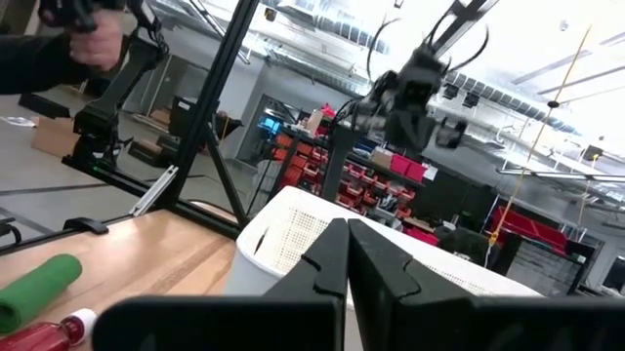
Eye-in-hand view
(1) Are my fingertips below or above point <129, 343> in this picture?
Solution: Above
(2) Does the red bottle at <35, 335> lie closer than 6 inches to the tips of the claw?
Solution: No
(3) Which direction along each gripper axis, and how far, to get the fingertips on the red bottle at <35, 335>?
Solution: 10.3 inches left, 6.9 inches down and 4.6 inches forward
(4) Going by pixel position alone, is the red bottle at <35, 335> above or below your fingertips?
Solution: Below
